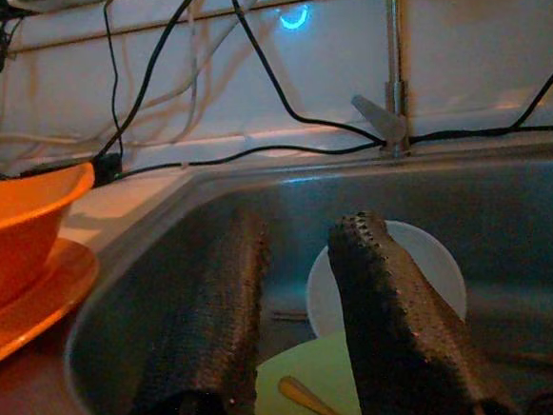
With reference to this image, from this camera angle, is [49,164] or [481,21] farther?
[49,164]

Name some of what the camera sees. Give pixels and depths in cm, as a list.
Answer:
- small wooden utensil (311, 403): 34.8 cm

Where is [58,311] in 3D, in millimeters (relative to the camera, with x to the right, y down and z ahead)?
(-114, 54, 196)

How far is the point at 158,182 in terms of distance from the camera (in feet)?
1.704

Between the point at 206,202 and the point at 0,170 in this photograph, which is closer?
the point at 206,202

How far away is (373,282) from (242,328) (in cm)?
2.7

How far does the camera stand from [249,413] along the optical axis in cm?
6.4

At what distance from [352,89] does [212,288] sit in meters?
0.482

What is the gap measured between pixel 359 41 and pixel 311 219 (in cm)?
23.7

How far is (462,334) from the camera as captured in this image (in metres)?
0.062

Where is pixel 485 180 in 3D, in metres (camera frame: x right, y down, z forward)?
(0.242, -0.031, 0.438)

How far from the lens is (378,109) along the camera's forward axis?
45.3 centimetres

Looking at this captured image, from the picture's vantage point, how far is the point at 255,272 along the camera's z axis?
78 mm

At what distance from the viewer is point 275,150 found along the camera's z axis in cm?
55.7

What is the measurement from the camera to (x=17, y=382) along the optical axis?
186 mm

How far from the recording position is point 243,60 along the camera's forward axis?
51.2cm

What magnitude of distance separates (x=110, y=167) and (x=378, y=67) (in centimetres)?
41.3
